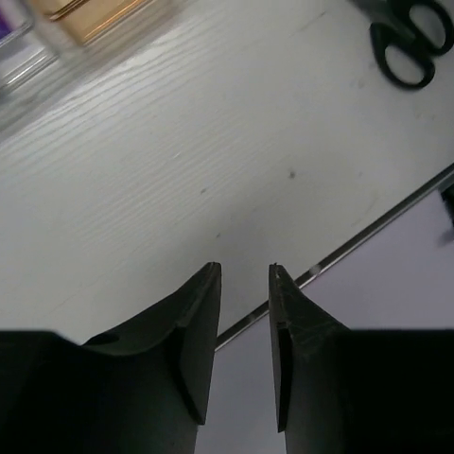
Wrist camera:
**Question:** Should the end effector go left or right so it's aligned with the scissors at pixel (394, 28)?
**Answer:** Right, that's it.

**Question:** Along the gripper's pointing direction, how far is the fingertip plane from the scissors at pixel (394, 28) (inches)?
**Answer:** Something like 8.0 inches.

